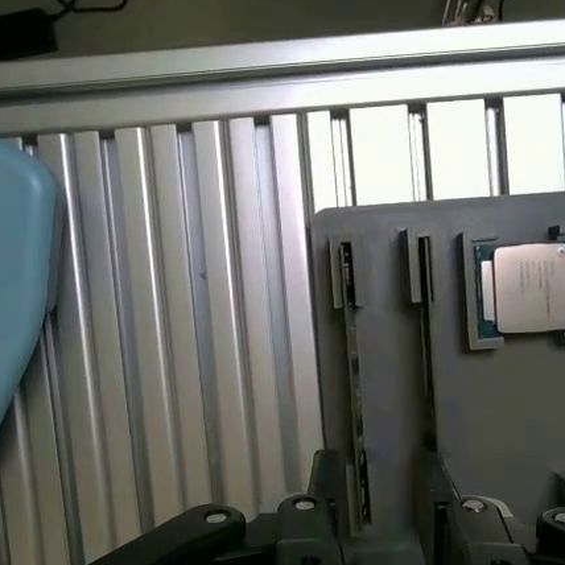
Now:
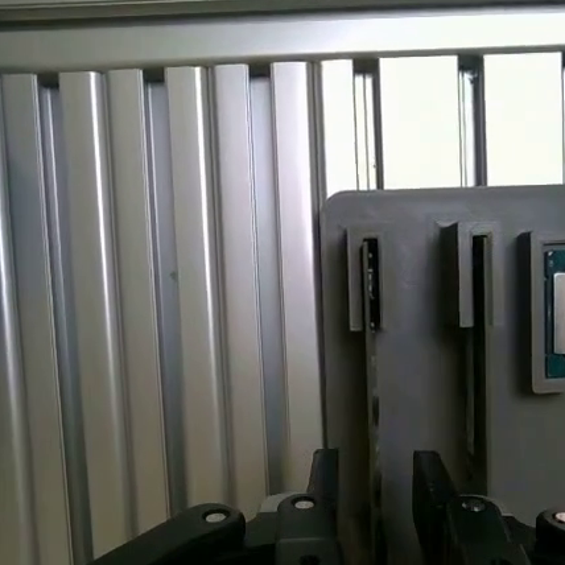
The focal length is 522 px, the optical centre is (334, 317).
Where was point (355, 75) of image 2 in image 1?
[333, 121]
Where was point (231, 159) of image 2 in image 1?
[243, 188]
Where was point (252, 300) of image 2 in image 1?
[263, 291]
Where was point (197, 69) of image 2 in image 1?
[215, 122]
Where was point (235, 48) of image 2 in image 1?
[243, 105]
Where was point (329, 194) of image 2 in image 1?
[316, 211]
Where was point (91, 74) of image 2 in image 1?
[138, 129]
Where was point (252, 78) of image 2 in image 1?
[256, 126]
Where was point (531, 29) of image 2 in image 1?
[460, 82]
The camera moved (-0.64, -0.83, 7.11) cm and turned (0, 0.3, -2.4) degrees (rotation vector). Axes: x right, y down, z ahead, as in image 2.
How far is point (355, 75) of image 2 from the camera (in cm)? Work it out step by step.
In image 1: (333, 121)
Lens distortion: small
With the camera's turn undone = (333, 121) rotated by (0, -0.3, 2.4) degrees = (338, 121)
Parallax in y = 121 − 75 = 46 px
Pixels from centre = 121 − 317 = -196 px
Depth = (focal length × move down − pixels from centre × move ahead) / parallax = (522 × (-0.83) − (-196) × 7.11) / 46 = (-433.26 − (-1393.56)) / 46 = 960.3 / 46 = 20.9 cm
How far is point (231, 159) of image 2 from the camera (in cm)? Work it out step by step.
In image 1: (243, 188)
Lens distortion: small
With the camera's turn undone = (243, 188) rotated by (0, -0.3, 2.4) degrees = (246, 184)
Parallax in y = 184 − 159 = 25 px
Pixels from centre = 184 − 317 = -133 px
Depth = (focal length × move down − pixels from centre × move ahead) / parallax = (522 × (-0.83) − (-133) × 7.11) / 25 = (-433.26 − (-945.63)) / 25 = 512.37 / 25 = 20.5 cm
